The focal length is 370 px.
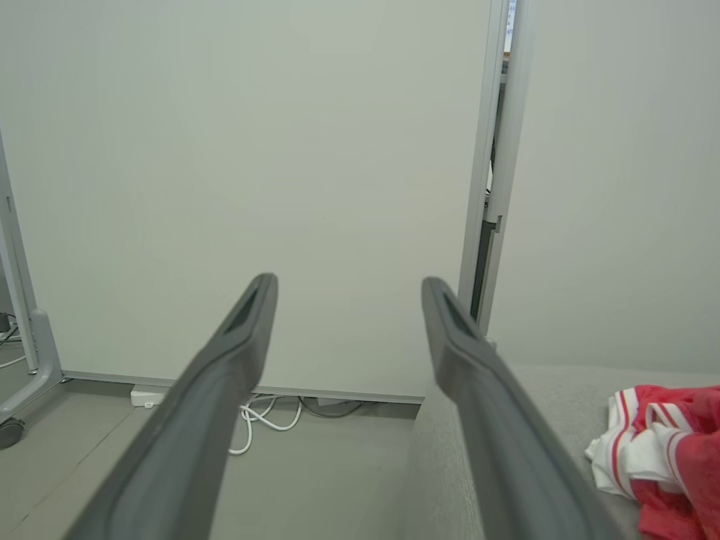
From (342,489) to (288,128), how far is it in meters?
0.694

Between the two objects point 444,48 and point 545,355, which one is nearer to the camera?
point 444,48

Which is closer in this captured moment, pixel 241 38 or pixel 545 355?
pixel 241 38

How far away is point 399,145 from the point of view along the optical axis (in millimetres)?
677

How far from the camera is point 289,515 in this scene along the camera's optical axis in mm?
647

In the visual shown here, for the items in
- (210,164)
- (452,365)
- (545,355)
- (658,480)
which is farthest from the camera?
(545,355)

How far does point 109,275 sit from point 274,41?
605 millimetres

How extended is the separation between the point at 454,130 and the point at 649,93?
333 millimetres

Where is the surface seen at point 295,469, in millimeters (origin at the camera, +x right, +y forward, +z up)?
(-134, 743, -407)

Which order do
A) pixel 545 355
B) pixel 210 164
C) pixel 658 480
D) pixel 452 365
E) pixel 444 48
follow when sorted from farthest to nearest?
pixel 545 355, pixel 210 164, pixel 444 48, pixel 658 480, pixel 452 365

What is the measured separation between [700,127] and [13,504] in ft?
4.613

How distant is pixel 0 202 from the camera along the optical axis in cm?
75.5

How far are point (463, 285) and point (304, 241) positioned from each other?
0.337 meters

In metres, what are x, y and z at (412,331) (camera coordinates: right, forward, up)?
(0.112, 0.797, -0.134)

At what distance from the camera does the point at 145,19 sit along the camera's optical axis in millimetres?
630

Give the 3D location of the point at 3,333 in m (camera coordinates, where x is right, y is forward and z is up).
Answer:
(-1.184, 1.147, -0.211)

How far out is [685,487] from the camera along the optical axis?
23.3 centimetres

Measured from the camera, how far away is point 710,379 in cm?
45.6

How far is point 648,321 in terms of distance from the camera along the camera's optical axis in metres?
0.751

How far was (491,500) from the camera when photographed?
0.204 ft

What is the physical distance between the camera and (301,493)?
27.22 inches

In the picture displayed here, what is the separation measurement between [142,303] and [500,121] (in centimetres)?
83.5

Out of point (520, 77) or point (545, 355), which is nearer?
point (520, 77)
